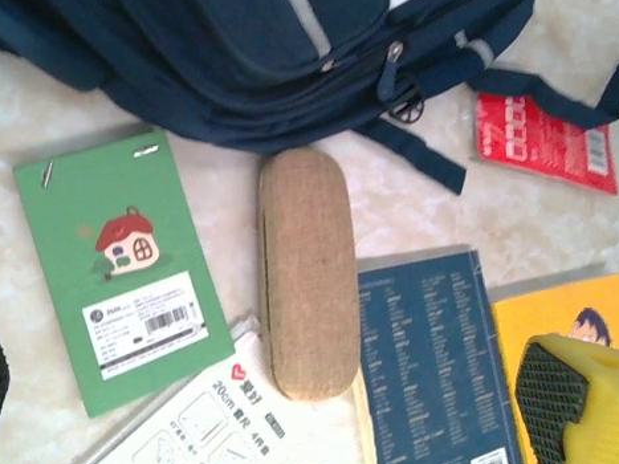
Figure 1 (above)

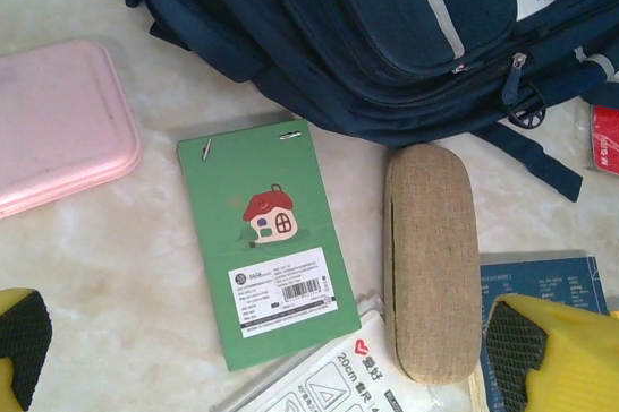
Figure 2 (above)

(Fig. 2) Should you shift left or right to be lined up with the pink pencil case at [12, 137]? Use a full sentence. Horizontally, the pink pencil case at [12, 137] is offset from the gripper to the left.
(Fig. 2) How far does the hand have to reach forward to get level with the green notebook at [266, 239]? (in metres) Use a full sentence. Counting only the direction the gripper points, the green notebook at [266, 239] is ahead of the jaw tips by 0.165 m.
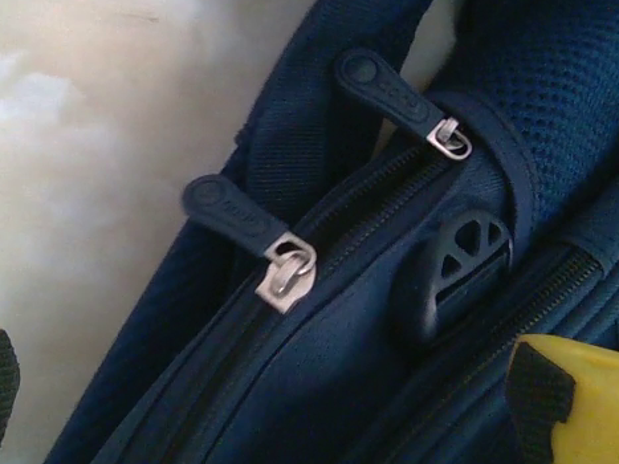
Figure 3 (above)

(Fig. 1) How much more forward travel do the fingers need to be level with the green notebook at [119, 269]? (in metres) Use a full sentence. The along-axis distance from the fingertips to the green notebook at [119, 269] works out to 0.176 m.
